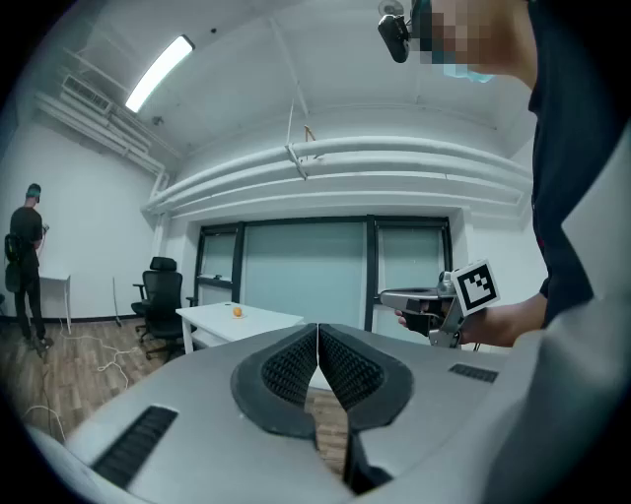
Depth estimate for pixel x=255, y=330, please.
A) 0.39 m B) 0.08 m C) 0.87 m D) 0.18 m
C) 0.87 m
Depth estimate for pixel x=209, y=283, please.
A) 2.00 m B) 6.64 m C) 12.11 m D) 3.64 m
A) 2.00 m
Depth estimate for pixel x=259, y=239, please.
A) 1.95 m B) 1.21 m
A) 1.95 m
